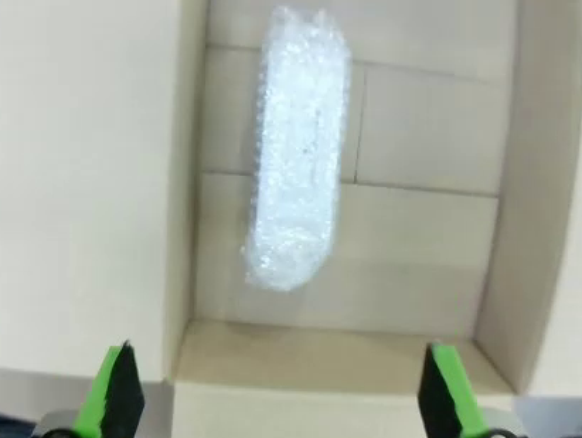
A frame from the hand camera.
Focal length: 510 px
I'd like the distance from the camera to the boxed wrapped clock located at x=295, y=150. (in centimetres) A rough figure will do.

about 31 centimetres

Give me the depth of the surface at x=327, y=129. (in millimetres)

about 311 millimetres

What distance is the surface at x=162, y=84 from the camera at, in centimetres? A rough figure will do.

about 27 centimetres

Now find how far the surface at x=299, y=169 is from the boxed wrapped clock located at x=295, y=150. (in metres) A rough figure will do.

about 0.01 metres

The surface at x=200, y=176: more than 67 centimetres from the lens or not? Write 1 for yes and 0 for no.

0

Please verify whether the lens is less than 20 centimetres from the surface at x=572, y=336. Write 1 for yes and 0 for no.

0

